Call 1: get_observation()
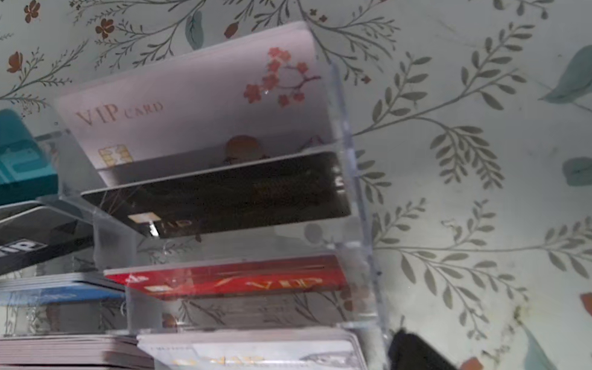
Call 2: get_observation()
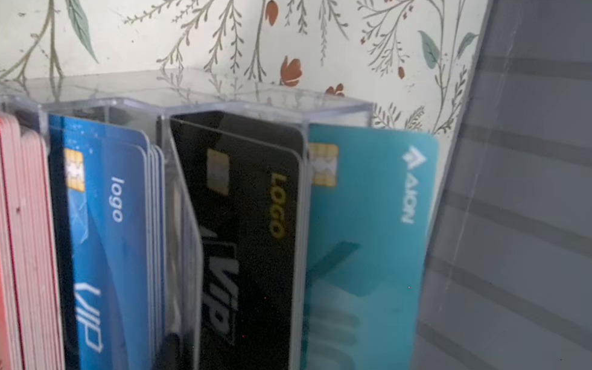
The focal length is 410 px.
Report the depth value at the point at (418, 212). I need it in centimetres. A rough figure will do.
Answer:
11
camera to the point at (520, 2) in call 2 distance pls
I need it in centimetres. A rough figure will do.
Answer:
38
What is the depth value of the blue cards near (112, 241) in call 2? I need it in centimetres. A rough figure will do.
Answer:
10
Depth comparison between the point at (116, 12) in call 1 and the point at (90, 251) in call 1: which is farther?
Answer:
point at (116, 12) in call 1
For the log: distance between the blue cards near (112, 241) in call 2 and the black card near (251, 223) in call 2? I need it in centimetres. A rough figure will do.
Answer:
4
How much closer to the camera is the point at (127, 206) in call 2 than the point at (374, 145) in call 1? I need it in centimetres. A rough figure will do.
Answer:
11
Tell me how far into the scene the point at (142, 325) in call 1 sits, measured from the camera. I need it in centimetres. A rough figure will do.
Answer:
18
